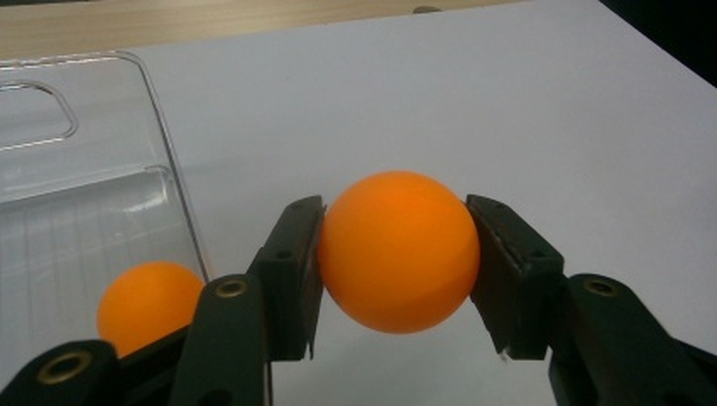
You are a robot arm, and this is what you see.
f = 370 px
- How far is the orange ball at (398, 252) from where the picture was taken?
- 6.9 cm
- If I'm looking through this camera, how far away is the surface at (159, 301)?
- 13.7 cm
- How far does the camera sit from the surface at (504, 317)?
- 6.8 cm
- Which of the surface at (262, 185) and the surface at (298, 24) is the camera farther from?
- The surface at (298, 24)
- What is the distance between the camera and the surface at (567, 39)?
- 40.9 cm
- So how far away from us is the surface at (222, 48) in this picture?
- 28.7 cm
